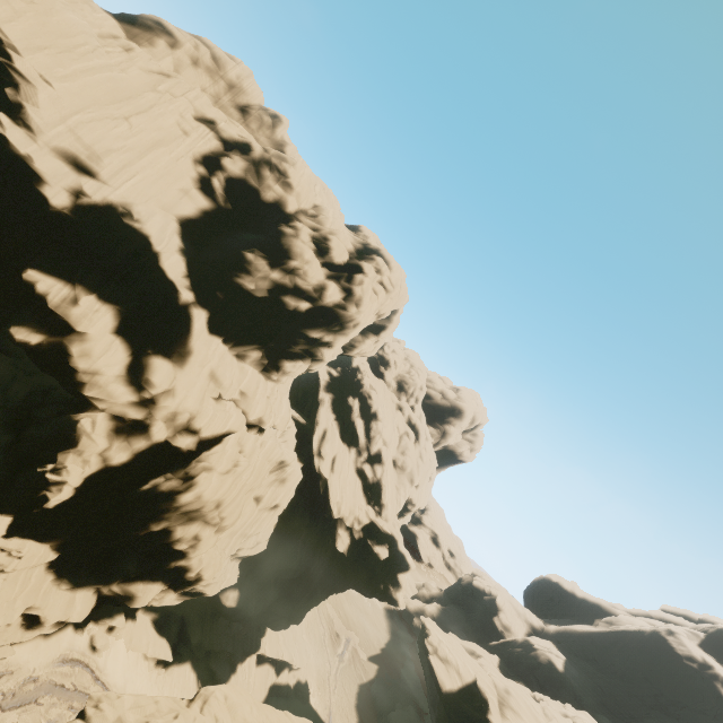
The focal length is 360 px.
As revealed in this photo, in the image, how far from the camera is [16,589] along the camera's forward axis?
19.6 meters

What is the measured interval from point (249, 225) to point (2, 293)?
1732 cm

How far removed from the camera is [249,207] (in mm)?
31828

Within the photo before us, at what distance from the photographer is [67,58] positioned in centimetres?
2184

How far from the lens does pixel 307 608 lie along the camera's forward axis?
4078 centimetres

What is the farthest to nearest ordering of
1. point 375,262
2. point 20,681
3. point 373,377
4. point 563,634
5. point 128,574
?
point 563,634 → point 373,377 → point 375,262 → point 128,574 → point 20,681

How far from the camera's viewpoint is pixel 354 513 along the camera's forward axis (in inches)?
1657

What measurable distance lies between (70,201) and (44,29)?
947 centimetres

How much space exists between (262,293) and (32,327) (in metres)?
13.6

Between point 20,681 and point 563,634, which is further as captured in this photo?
point 563,634

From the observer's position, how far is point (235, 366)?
27.9 meters

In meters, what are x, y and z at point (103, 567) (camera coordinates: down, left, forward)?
(14.10, 17.65, 24.72)

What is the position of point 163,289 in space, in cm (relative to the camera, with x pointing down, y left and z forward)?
(-491, 1358, 2477)

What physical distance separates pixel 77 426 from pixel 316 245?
2122cm

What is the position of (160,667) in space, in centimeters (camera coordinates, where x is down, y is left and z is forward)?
(2582, 1694, 3055)

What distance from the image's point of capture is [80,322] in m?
21.8

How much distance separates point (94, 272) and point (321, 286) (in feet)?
50.6

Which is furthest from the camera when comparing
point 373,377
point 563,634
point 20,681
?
point 563,634

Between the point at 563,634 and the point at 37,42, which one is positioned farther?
the point at 563,634

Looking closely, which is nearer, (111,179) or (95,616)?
(111,179)

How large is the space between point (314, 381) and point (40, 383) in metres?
32.3

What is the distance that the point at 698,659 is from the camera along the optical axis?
56.8 m

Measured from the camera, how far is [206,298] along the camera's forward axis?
86.0ft
